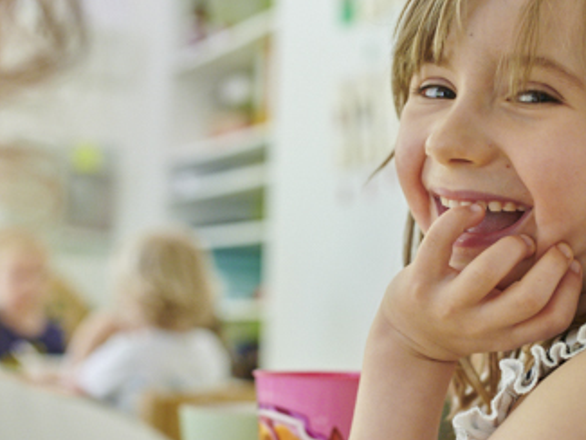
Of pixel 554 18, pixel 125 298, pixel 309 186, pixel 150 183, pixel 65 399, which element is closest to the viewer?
pixel 65 399

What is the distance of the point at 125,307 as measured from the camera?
289 cm

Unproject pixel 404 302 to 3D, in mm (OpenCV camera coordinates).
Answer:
(67, 49, 543)

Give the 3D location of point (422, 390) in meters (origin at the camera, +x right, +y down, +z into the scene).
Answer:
(0.08, 0.10, 0.53)

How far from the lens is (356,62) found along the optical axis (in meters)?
3.31

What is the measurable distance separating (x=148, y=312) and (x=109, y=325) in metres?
0.41

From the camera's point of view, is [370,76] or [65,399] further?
[370,76]

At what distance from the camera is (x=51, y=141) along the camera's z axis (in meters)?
0.65

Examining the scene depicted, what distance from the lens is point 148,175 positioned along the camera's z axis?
4666 millimetres

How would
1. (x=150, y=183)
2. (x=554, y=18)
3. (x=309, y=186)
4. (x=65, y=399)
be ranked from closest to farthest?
1. (x=65, y=399)
2. (x=554, y=18)
3. (x=309, y=186)
4. (x=150, y=183)

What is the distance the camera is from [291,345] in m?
3.62

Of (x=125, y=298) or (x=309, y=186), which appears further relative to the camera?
(x=309, y=186)

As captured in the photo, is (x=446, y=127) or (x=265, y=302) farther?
(x=265, y=302)

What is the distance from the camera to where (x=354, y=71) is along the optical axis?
331cm

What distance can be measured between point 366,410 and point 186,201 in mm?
4111

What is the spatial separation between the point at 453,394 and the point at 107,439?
1.56 feet

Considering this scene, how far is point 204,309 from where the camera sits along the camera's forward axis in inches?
112

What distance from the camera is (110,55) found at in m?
4.65

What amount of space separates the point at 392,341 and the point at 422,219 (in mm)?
130

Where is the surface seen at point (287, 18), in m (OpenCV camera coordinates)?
(-0.02, -0.80, 3.73)

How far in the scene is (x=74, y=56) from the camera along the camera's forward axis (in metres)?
0.36

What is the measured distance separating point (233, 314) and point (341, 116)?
3.95 ft

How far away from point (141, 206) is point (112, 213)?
0.50 ft
